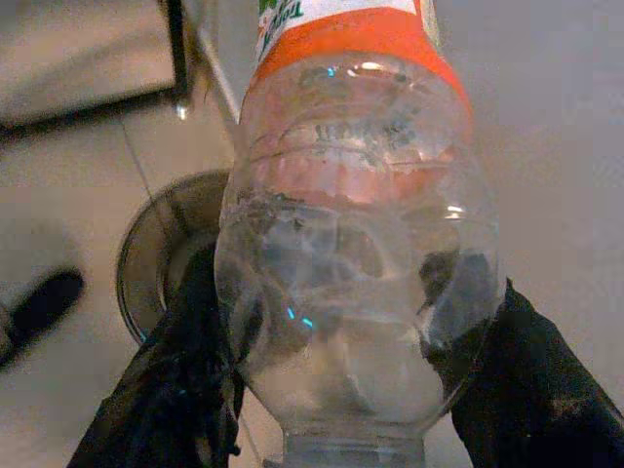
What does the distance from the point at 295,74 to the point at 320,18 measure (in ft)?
0.05

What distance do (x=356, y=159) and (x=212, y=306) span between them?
3.8 centimetres

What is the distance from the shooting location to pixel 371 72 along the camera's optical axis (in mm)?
79

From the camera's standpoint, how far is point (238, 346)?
7.3 centimetres

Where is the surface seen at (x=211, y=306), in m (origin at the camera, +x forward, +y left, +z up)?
(0.071, 0.018, -0.014)

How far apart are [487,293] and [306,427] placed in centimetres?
4.0

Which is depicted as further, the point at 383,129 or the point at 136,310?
the point at 136,310

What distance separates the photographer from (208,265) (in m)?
0.08

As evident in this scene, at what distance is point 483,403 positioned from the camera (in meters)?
0.07

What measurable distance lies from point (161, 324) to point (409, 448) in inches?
1.97

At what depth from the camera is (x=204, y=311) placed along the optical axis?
69 millimetres

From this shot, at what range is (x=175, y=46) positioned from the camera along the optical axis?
63.0 cm

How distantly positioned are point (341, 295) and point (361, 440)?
0.03 m

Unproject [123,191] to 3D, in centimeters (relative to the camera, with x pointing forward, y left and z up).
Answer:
(69.1, 33.3, 6.8)

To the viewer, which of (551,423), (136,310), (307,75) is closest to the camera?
(551,423)

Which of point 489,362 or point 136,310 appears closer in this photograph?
point 489,362

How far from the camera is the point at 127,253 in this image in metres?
0.48

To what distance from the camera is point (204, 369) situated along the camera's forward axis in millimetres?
65

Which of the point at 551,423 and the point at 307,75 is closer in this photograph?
the point at 551,423

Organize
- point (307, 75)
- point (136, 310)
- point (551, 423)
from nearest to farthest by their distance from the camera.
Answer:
point (551, 423)
point (307, 75)
point (136, 310)

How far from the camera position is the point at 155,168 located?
0.71 meters

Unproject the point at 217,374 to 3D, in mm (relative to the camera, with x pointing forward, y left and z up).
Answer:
(68, 16, -25)
